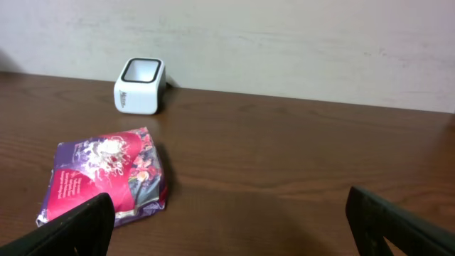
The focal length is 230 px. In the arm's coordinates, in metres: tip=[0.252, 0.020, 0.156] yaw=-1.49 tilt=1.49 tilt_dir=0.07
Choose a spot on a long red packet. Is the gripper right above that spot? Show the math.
Long red packet: pixel (108, 163)
Spot straight below the gripper: below the picture
Gap right in the picture ≈ -0.128 m
Gap up in the picture ≈ 0.140 m
Picture right, in the arm's axes = (cos(yaw), sin(yaw)) = (cos(-1.49), sin(-1.49)) = (0.081, -0.997)
Picture up, in the arm's axes = (-sin(yaw), cos(yaw)) = (0.997, 0.081)
Move = gap right × picture right + gap up × picture up = -0.128 × (0.081, -0.997) + 0.140 × (0.997, 0.081) = (0.129, 0.139) m
Target = tip + move = (0.252, 0.020) + (0.129, 0.139) = (0.381, 0.159) m
Distance to move = √(0.129² + 0.139²) = 0.190 m
Lined up (within 0.02 m)? 0.190 ≥ 0.02, so no
